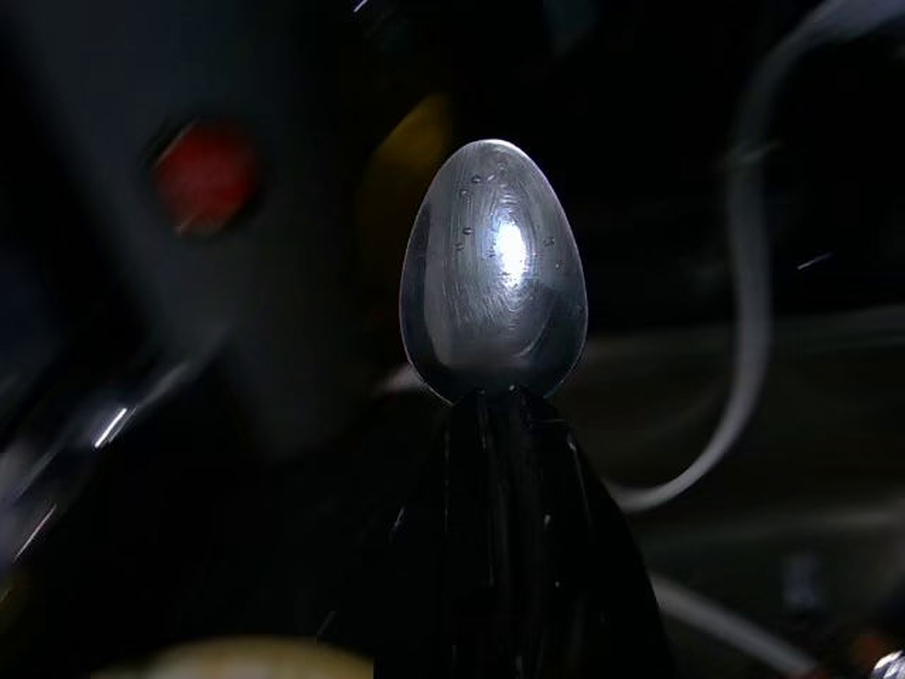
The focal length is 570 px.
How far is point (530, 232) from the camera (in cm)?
12.3
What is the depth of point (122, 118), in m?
0.220
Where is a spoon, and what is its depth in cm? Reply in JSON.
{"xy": [494, 276], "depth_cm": 12.2}
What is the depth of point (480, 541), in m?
0.069
